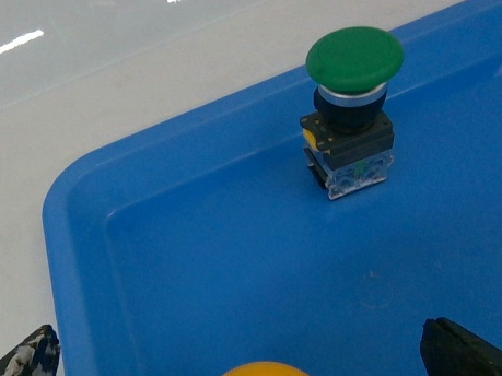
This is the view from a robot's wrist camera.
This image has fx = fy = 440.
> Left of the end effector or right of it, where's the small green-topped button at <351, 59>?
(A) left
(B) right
(B)
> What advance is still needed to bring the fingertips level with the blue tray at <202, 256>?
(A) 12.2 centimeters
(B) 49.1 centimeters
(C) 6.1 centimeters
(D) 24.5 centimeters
(A)
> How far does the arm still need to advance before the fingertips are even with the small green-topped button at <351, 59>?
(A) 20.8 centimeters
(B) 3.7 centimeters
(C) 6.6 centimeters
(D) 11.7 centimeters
(D)
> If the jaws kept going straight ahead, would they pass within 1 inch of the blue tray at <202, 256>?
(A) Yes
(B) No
(B)
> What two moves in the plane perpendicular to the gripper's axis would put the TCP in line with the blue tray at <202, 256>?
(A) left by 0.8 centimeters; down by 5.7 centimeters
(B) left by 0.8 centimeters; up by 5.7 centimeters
(A)
